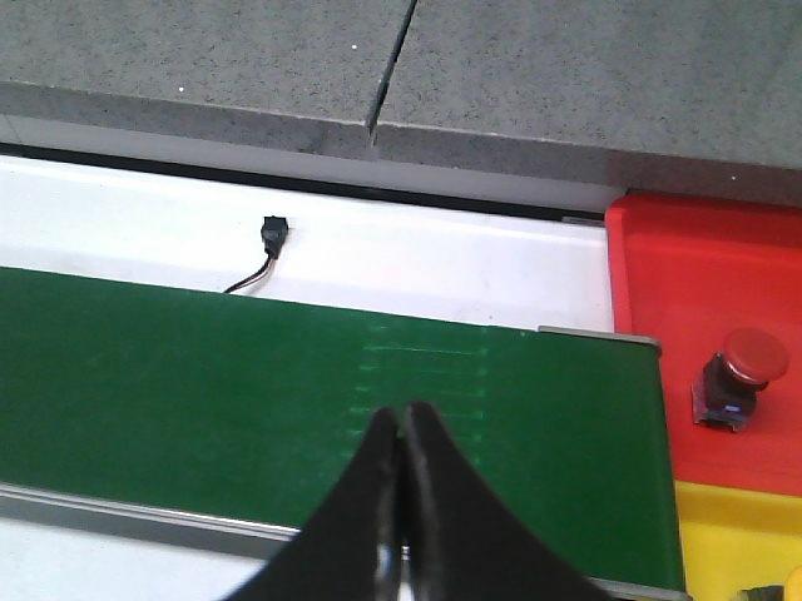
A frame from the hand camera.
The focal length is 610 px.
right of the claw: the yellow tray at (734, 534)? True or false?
True
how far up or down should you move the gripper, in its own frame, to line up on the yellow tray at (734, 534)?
20.2cm down
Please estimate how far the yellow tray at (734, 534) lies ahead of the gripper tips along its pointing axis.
About 19.8cm
